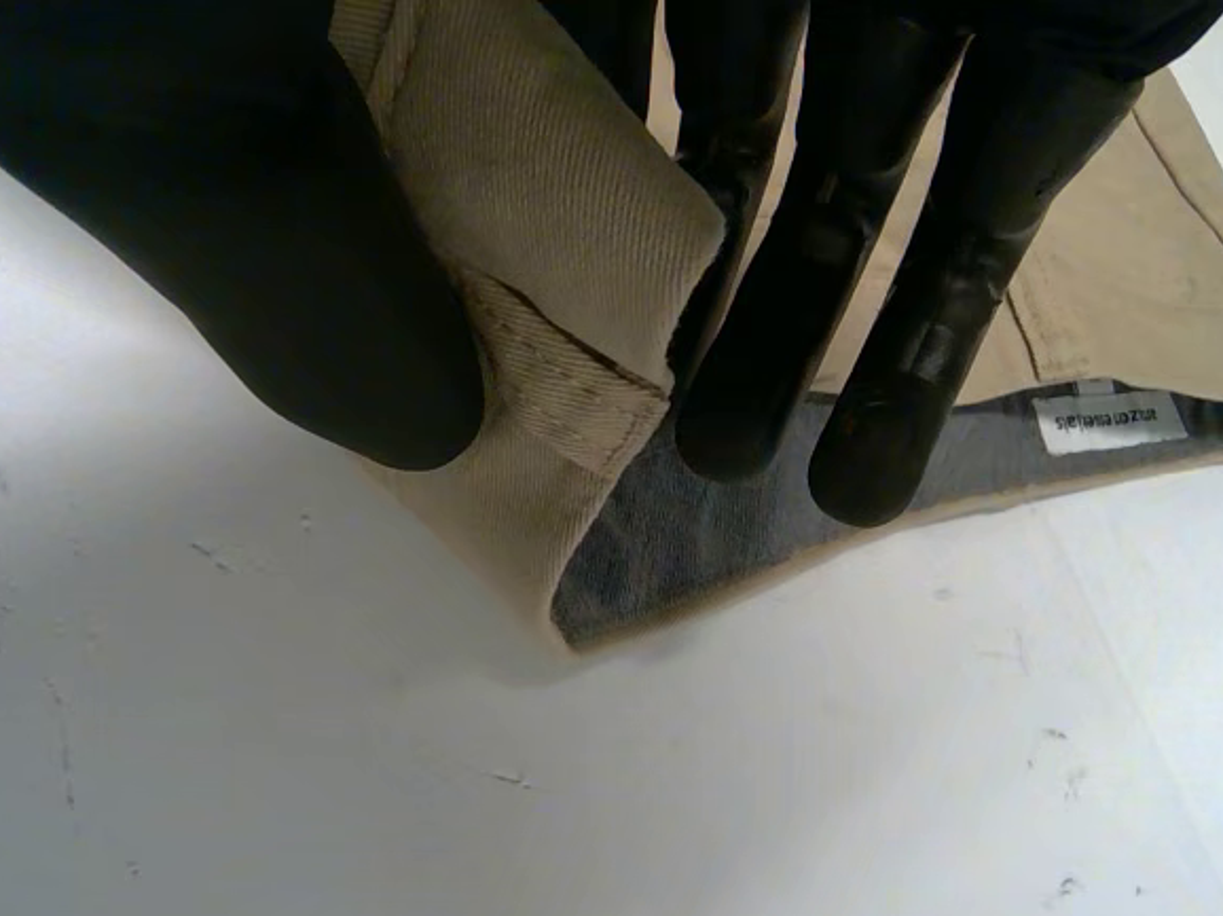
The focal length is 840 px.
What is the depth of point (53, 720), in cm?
11.7
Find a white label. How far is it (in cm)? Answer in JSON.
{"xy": [1078, 424], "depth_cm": 24.5}
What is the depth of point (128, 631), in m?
0.125
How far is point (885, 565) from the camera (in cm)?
19.6
